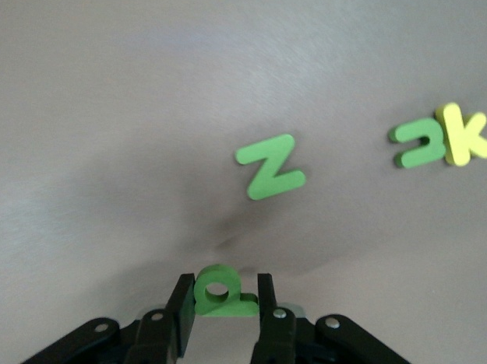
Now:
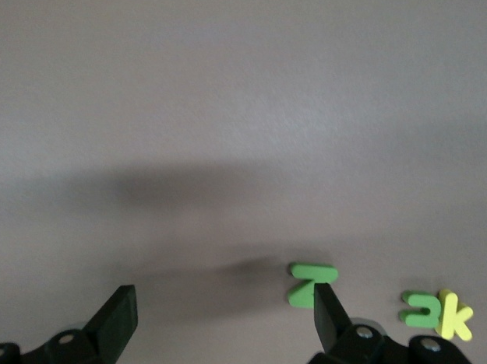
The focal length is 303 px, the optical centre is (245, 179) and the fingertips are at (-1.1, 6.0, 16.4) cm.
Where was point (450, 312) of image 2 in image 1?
[456, 129]
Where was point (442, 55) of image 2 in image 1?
out of view
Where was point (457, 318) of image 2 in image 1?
[468, 133]
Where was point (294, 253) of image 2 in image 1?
[234, 136]
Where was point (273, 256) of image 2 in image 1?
[211, 150]
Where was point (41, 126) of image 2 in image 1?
out of view
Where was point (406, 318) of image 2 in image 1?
[402, 160]
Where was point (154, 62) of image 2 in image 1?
out of view
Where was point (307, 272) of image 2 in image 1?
[255, 152]
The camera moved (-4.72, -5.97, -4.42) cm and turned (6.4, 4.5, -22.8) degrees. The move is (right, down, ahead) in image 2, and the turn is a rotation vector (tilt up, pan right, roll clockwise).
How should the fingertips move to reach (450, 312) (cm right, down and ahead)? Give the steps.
Same point in image 1: (456, 129)
Lens distortion: small
Without the rotation = (456, 129) rotated by (-6.4, -4.5, 22.8) degrees = (420, 241)
Disparity in y = 241 - 312 = -71 px
Pixels from centre = 241 - 179 = 62 px
Depth = (focal length * move down - pixels from centre * move ahead) / disparity = (303 * (-5.97) - 62 * (-4.42)) / (-71) = (-1808.91 - (-274.04)) / (-71) = -1534.87 / (-71) = 21.6 cm
Right of the camera: about 14.8 cm
Down from the camera: about 9.7 cm
From the fingertips = (right, down, depth) - fingertips = (14.8, 9.7, 21.6) - (-1.1, 6.0, 16.4) = (15.9, 3.7, 5.2) cm
Is that point where the fingertips would close? no
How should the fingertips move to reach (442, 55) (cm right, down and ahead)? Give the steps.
Same point in image 1: out of view, so can't triangulate
Estimated depth: about 20.3 cm
Right of the camera: about 13.4 cm
Down from the camera: about -8.4 cm
From the fingertips = (right, down, depth) - fingertips = (13.4, -8.4, 20.3) - (-1.1, 6.0, 16.4) = (14.5, -14.4, 3.9) cm
Is that point where the fingertips would close? no
